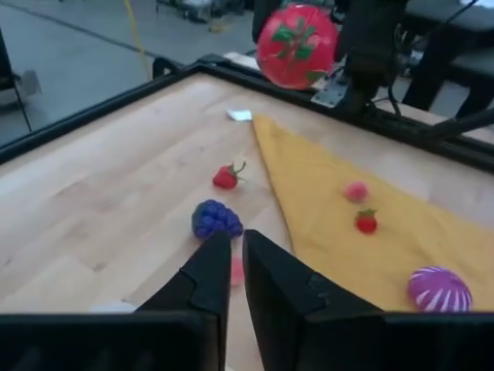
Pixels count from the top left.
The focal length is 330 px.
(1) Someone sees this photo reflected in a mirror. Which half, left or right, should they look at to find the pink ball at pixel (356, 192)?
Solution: Left
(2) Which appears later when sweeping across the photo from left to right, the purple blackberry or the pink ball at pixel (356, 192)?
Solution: The pink ball
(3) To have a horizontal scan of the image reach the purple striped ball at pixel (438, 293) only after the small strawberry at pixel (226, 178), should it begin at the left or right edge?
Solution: Left
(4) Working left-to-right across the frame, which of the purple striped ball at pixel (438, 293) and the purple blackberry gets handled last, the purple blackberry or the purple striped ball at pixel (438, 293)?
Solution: The purple striped ball
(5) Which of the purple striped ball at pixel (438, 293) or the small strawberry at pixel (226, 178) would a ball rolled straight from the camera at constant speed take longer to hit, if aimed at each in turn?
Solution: The small strawberry
